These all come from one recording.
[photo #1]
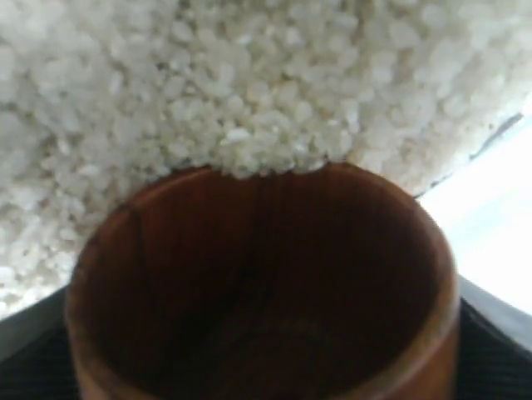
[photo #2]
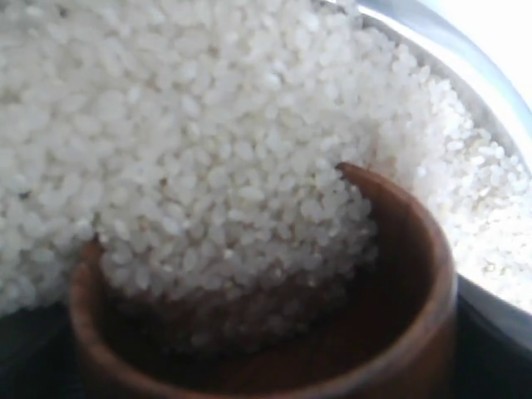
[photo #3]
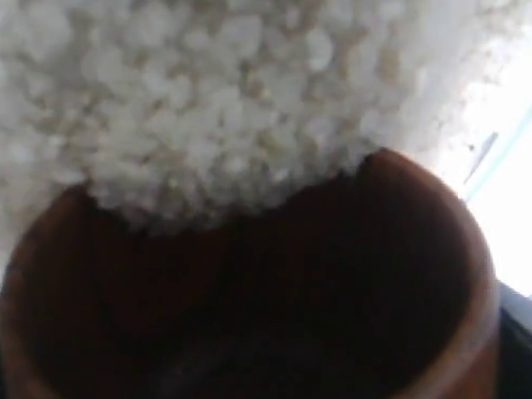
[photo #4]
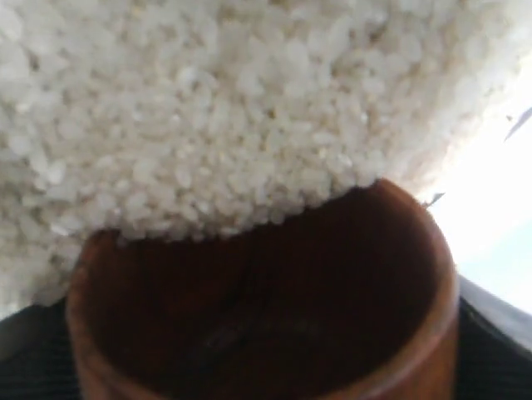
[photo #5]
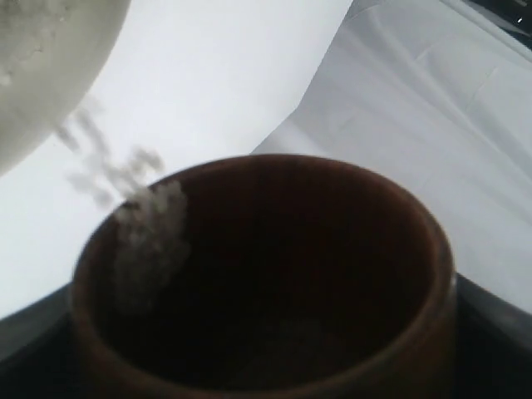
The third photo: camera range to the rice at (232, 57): 85 millimeters
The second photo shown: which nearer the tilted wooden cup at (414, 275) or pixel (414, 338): pixel (414, 338)
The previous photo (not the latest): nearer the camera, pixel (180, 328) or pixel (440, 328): pixel (440, 328)
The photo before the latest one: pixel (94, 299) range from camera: 82 millimeters
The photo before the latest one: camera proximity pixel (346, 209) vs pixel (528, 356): pixel (528, 356)
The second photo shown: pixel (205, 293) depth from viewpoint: 92 millimeters
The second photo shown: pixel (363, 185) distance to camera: 99 millimeters
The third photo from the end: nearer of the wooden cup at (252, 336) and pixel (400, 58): pixel (400, 58)
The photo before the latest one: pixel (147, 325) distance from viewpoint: 100 millimeters
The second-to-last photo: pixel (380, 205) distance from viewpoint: 100 millimeters
